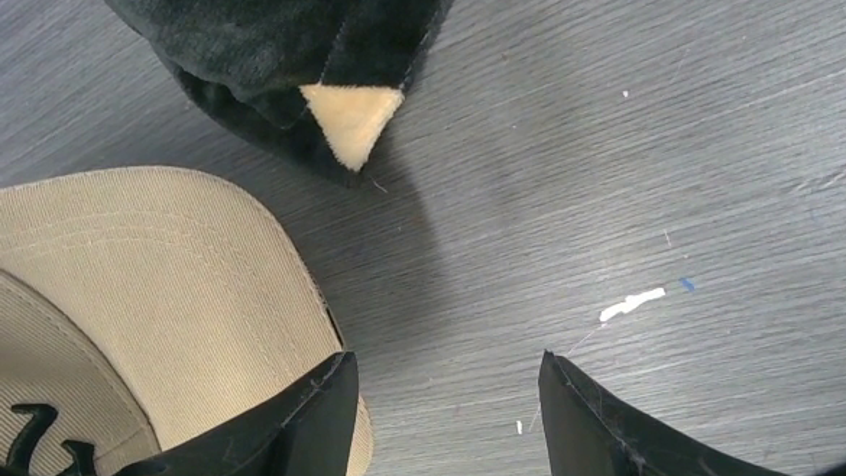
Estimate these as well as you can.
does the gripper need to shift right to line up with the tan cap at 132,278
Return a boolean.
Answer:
False
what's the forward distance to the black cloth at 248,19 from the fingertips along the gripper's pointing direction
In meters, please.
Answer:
0.125 meters.
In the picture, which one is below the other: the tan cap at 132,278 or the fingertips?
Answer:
The fingertips.
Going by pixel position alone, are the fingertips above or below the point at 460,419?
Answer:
Above.
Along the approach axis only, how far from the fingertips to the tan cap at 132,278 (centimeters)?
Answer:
4.8 centimeters.
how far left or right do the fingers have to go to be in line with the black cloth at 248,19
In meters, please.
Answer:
Left by 0.072 meters.
